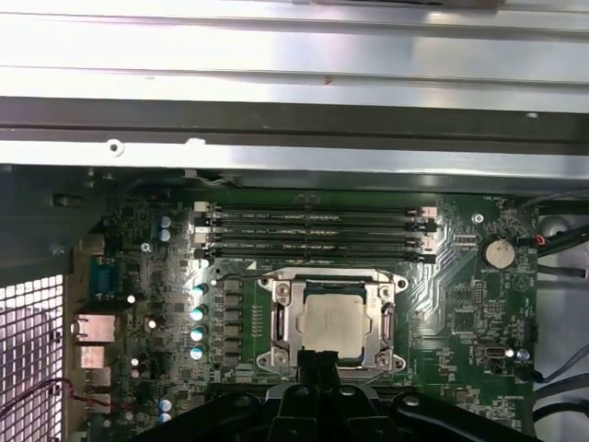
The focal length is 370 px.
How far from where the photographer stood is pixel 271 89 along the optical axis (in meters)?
0.275

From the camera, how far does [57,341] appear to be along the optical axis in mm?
209

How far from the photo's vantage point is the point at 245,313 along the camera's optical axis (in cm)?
25.1

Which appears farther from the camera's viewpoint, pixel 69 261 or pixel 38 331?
pixel 69 261

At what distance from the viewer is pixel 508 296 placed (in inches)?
9.96

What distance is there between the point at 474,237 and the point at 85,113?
24.1 centimetres

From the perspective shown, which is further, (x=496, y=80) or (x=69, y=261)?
(x=496, y=80)

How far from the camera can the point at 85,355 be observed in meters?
0.222

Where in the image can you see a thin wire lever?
(241, 274)

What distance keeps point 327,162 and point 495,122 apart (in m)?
0.049

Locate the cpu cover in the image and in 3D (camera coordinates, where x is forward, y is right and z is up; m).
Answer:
(278,320), at (0.247, -0.009, -0.065)

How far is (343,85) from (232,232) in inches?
5.49

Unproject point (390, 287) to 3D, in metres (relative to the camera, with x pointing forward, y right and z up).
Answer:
(0.247, 0.067, -0.042)

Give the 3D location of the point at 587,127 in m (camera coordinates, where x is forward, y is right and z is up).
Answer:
(0.102, 0.083, 0.027)

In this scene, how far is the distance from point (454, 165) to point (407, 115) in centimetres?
1.9

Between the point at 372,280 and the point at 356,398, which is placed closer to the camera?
the point at 356,398

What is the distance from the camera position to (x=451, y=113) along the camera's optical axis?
0.333 feet

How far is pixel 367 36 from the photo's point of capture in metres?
0.274

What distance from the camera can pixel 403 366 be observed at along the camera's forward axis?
0.825ft
